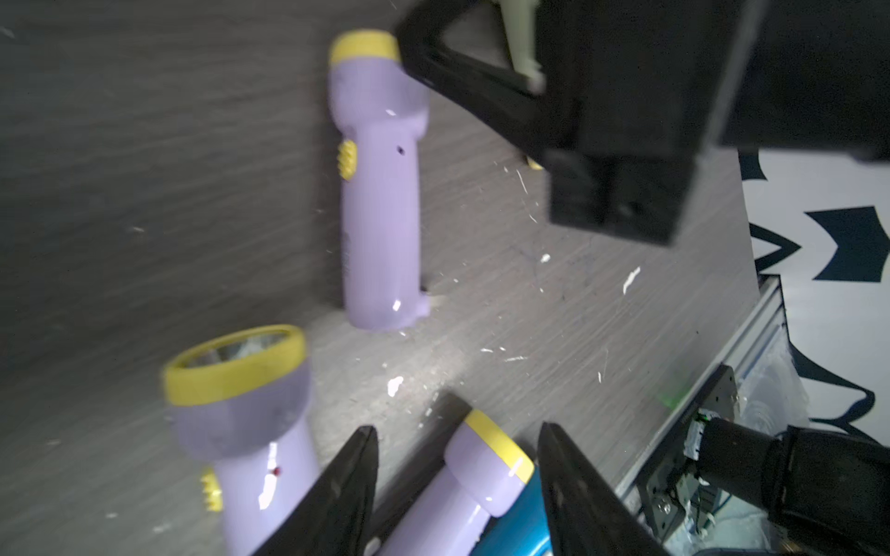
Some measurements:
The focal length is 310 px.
(1) Is the lilac torch seen at (236,385) positioned to the left or right of the gripper in this frame?
a. right
b. left
Solution: b. left
(2) Going 30 millimetres along the direction the fingers point: short of the lilac torch seen at (236,385) still?
a. No
b. Yes
Solution: a. No
